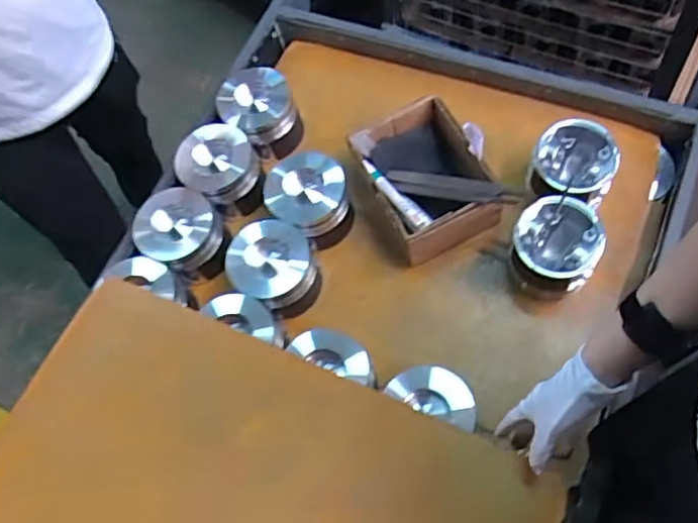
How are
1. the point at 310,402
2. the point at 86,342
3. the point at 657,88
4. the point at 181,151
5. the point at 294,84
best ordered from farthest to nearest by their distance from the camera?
the point at 657,88, the point at 294,84, the point at 181,151, the point at 86,342, the point at 310,402

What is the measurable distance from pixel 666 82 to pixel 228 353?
109.1cm

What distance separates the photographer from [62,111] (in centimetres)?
103.0

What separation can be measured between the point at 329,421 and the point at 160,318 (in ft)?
0.880

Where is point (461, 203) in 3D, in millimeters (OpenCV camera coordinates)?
(152, -79, 829)

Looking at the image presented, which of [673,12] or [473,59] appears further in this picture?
[473,59]

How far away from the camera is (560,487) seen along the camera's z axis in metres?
0.644

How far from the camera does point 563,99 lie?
91.9 cm

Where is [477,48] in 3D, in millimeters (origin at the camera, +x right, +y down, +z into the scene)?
(321, -531, 1523)

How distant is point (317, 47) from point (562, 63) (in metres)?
0.633

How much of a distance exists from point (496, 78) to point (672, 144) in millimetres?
285

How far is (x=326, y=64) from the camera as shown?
3.557 ft

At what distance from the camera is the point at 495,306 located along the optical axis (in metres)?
0.847

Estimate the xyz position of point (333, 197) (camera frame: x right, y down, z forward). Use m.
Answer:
(-0.022, -0.095, 0.910)

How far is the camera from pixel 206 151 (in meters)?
0.934

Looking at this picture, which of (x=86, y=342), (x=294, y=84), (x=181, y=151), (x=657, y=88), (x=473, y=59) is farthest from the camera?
(x=473, y=59)

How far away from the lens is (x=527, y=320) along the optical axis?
2.754 ft

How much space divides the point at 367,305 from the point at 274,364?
0.618 feet

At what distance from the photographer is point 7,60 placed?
918 millimetres

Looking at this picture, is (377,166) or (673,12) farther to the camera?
(673,12)

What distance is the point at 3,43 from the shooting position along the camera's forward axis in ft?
2.935

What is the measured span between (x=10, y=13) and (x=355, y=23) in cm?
51.1

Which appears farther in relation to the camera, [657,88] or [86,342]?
[657,88]
